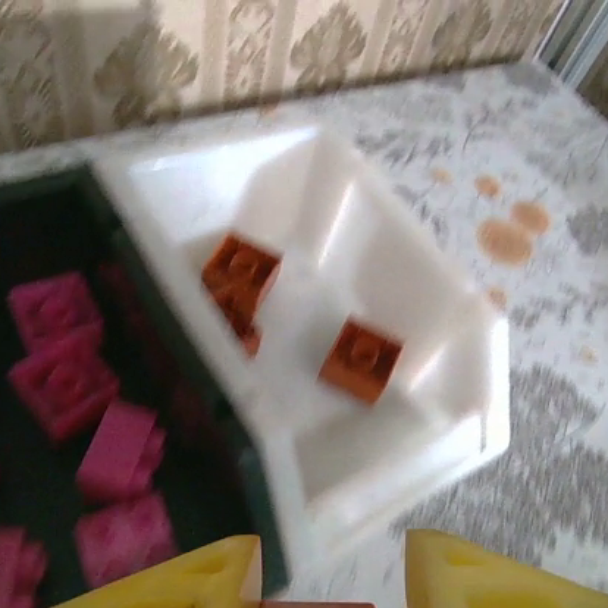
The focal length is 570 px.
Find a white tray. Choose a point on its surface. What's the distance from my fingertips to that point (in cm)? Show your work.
Where the fingertips would meet: pixel (334, 562), depth ≈ 9.4 cm
White tray: pixel (334, 243), depth ≈ 31.0 cm
Forward = object depth − fingertip depth = 31.0 − 9.4 = 21.6 cm
Right of the fingertips ≈ 0.4 cm
Down from the fingertips ≈ -9.4 cm
Total distance = √(forward² + right² + down²) = √(21.6² + 0.4² + (-9.4)²) = 23.6 cm
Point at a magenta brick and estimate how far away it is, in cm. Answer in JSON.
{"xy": [0, 566], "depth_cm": 18.8}
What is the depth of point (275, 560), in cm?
20.3
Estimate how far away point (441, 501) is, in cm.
27.7
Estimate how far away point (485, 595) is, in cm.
7.1
